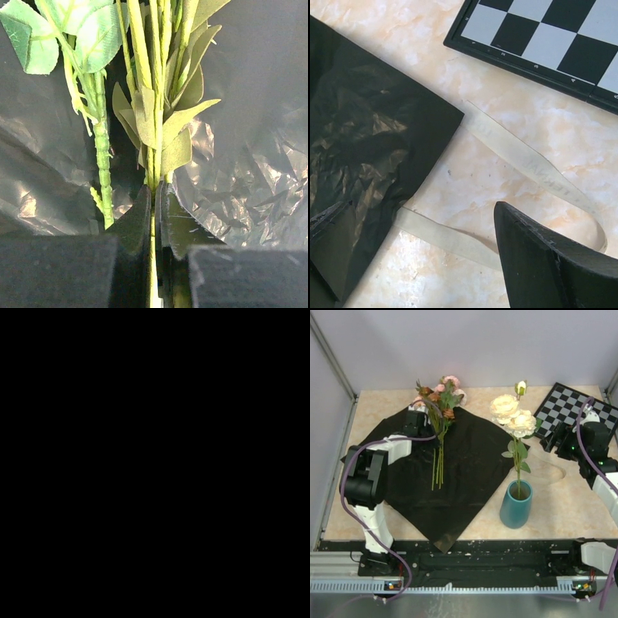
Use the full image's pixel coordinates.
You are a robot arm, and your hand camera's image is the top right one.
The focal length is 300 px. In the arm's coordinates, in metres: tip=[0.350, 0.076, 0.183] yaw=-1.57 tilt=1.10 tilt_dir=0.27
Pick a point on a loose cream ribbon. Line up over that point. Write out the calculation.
Loose cream ribbon: pixel (530, 161)
Going straight down, the gripper lands at: (502, 212)
Gap right in the picture ≈ 0.030 m
Gap up in the picture ≈ 0.048 m
Picture right, in the arm's axes = (cos(yaw), sin(yaw)) = (cos(-1.57), sin(-1.57)) = (0.001, -1.000)
Picture up, in the arm's axes = (-sin(yaw), cos(yaw)) = (1.000, 0.001)
Move = gap right × picture right + gap up × picture up = 0.030 × (0.001, -1.000) + 0.048 × (1.000, 0.001) = (0.048, -0.030) m
New position = tip + move = (0.350, 0.076) + (0.048, -0.030) = (0.398, 0.046) m
Distance to move = √(0.048² + (-0.030)²) = 0.057 m
Lined up before the move (within 0.02 m)? 0.057 ≥ 0.02, so no
